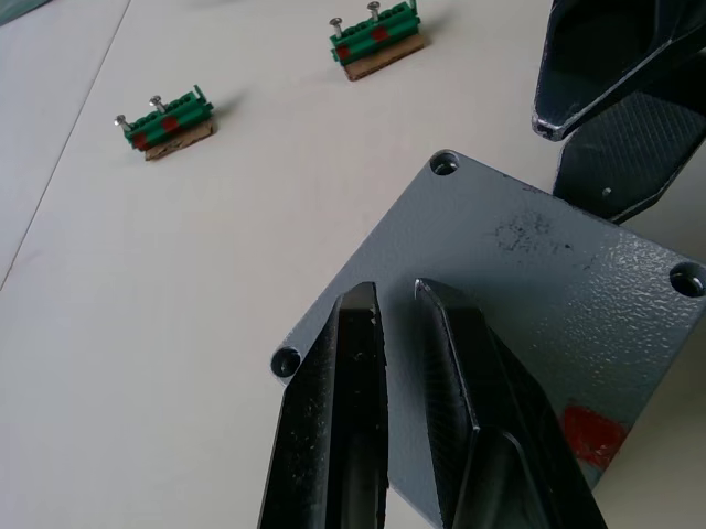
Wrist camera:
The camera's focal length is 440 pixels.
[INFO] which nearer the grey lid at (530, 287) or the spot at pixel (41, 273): the grey lid at (530, 287)
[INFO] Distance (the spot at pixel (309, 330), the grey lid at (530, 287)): 54 mm
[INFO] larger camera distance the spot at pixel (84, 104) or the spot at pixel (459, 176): the spot at pixel (84, 104)
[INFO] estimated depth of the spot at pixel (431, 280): 103 mm
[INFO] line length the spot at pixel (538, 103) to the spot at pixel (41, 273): 244 mm
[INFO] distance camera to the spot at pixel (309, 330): 111 mm
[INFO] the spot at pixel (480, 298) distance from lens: 100 mm
